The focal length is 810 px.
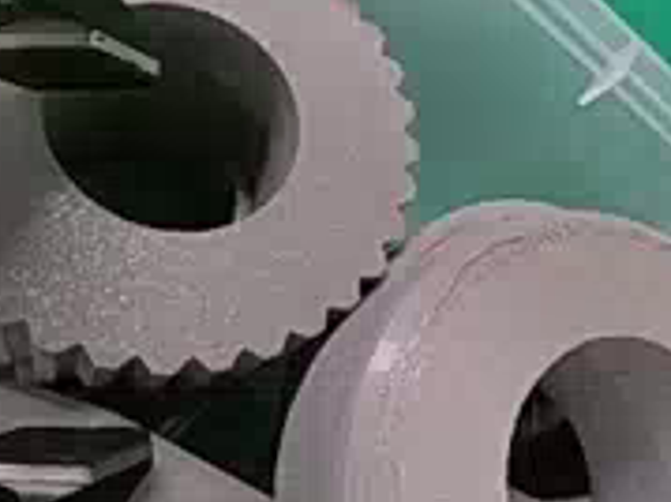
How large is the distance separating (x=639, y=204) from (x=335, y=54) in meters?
0.083

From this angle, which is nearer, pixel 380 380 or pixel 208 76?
pixel 380 380

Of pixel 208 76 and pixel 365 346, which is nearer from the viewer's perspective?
pixel 365 346

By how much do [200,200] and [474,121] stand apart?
0.266 ft

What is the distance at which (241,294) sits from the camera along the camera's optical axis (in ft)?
0.518

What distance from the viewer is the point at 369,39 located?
0.637 feet

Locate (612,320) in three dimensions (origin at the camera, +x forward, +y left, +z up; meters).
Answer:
(0.135, -0.048, -0.012)

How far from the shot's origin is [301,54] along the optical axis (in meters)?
0.187

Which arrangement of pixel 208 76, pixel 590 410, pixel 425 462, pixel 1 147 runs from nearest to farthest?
pixel 425 462
pixel 1 147
pixel 590 410
pixel 208 76

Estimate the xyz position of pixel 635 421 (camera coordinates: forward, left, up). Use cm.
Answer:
(16.2, -6.3, -3.6)

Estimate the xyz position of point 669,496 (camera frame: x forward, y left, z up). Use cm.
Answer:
(15.4, -6.7, -5.0)

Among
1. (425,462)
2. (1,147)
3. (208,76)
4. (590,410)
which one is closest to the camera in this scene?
(425,462)

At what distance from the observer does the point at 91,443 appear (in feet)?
0.495

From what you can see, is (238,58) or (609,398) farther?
(238,58)

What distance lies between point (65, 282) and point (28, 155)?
0.023m

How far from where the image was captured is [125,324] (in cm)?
15.0

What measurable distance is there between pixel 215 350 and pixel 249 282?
15 millimetres

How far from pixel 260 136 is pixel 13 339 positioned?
0.077 m

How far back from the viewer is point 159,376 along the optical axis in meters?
0.151

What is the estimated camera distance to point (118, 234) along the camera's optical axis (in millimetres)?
152

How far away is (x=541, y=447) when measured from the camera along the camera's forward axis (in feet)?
0.628

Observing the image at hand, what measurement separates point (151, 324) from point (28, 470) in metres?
0.030

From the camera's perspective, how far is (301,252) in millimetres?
172
